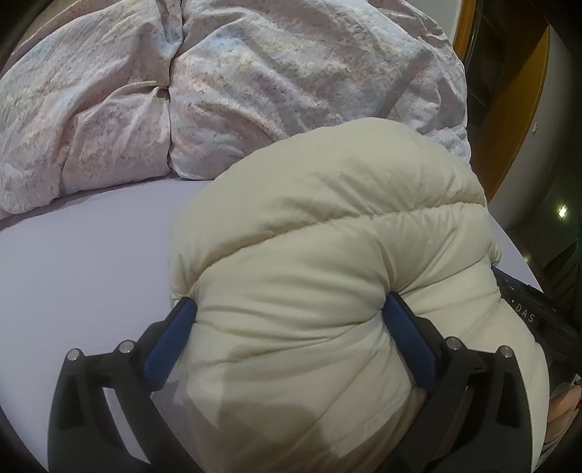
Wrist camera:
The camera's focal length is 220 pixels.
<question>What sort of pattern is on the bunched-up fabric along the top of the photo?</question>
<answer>Faint floral pattern</answer>
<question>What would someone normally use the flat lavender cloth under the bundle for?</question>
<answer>It is normally used to cover a mattress for sleeping on.</answer>
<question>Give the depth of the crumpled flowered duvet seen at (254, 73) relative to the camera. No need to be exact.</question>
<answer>approximately 185 mm</answer>
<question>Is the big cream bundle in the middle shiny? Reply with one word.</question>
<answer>Yes</answer>
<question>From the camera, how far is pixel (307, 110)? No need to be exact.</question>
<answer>approximately 227 mm</answer>
